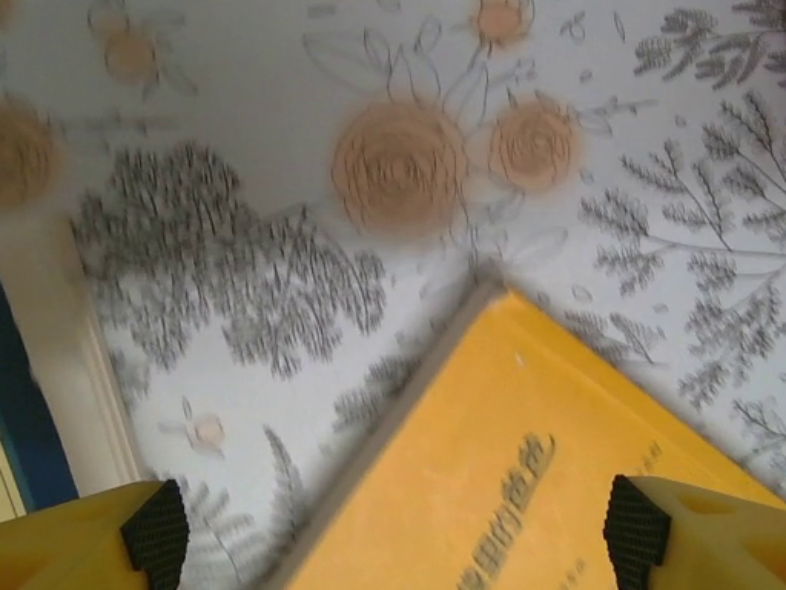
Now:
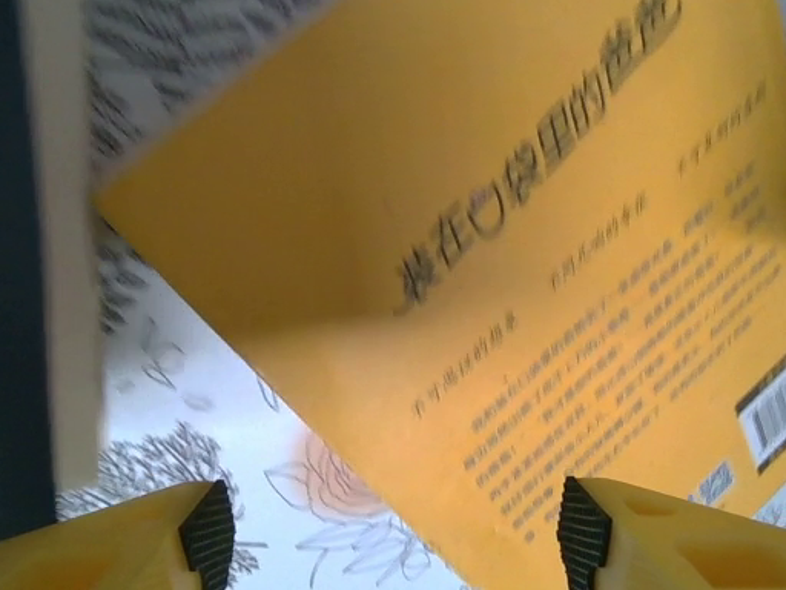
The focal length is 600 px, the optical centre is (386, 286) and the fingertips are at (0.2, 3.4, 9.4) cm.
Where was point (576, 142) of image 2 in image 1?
[506, 552]
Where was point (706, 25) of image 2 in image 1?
[579, 438]
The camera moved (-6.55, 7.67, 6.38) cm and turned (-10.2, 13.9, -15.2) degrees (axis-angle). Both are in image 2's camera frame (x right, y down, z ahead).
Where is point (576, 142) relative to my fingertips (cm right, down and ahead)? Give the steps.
Same point in image 1: (506, 552)
Lens distortion: small
Corrected for the turn = (506, 552) rotated by (10.2, -13.9, 15.2) degrees = (302, 434)
Parallax in y = 434 - 142 = 292 px
Pixels from centre = 434 - 286 = 148 px
Depth = (focal length * move down - pixels from centre * move ahead) / parallax = (600 * 7.67 - 148 * 6.38) / 292 = (4602 - 944.24) / 292 = 3657.76 / 292 = 12.5 cm
Right of the camera = (x - centre x) * depth / focal length = (576 - 386) * 12.5 / 600 = 4.0 cm
Down from the camera = (y - centre y) * depth / focal length = (142 - 286) * 12.5 / 600 = -3.0 cm
From the fingertips = (right, down, depth) - fingertips = (4.0, -3.0, 12.5) - (0.2, 3.4, 9.4) = (3.8, -6.4, 3.1) cm
Between the fingers? no
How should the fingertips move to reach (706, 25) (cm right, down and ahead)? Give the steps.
Same point in image 1: (579, 438)
Lens distortion: small
Corrected for the turn = (579, 438) rotated by (10.2, -13.9, 15.2) degrees = (396, 348)
Parallax in y = 348 - 25 = 323 px
Pixels from centre = 348 - 286 = 62 px
Depth = (focal length * move down - pixels from centre * move ahead) / parallax = (600 * 7.67 - 62 * 6.38) / 323 = (4602 - 395.56) / 323 = 4206.44 / 323 = 13.0 cm
Right of the camera = (x - centre x) * depth / focal length = (706 - 386) * 13.0 / 600 = 6.9 cm
Down from the camera = (y - centre y) * depth / focal length = (25 - 286) * 13.0 / 600 = -5.7 cm
From the fingertips = (right, down, depth) - fingertips = (6.9, -5.7, 13.0) - (0.2, 3.4, 9.4) = (6.7, -9.1, 3.6) cm
Between the fingers? no
